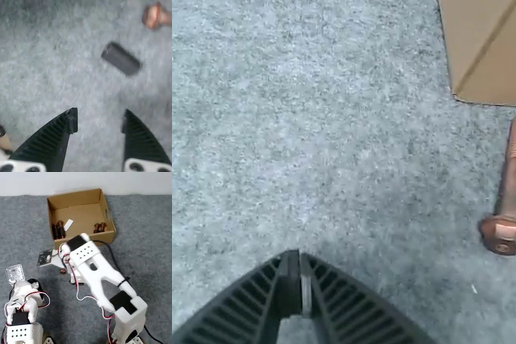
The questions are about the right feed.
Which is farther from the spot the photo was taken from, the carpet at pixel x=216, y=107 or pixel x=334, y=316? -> Looks like the carpet at pixel x=216, y=107.
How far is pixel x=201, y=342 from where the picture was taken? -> The depth is 87 mm.
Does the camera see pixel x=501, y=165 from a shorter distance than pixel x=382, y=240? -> nope
